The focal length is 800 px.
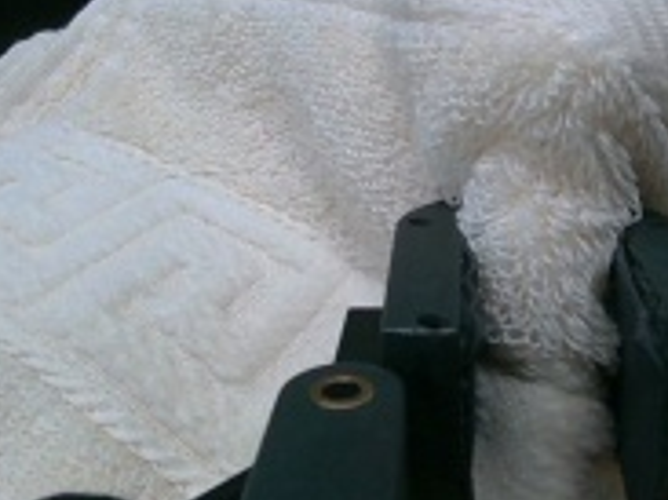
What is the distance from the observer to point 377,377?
7.2cm

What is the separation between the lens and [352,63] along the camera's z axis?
0.417 ft

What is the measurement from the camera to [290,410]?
0.224 ft

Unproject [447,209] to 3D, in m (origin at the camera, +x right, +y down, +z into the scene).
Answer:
(0.015, -0.005, 0.101)

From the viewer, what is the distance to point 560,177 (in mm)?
90

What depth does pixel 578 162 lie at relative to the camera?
3.52 inches

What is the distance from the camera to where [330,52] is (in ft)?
0.434

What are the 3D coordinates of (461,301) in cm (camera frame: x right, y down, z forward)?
(1.3, 0.5, 8.0)

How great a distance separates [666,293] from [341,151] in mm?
65

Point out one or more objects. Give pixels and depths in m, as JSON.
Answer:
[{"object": "towel", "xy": [242, 85], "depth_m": 0.156}]

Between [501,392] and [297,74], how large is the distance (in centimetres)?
7.4

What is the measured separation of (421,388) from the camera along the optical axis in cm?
7.6

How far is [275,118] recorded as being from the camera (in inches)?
5.76

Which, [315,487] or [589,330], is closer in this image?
[315,487]

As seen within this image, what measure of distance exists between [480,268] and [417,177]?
25mm

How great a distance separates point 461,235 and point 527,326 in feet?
0.045

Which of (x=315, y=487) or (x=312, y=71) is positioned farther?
(x=312, y=71)
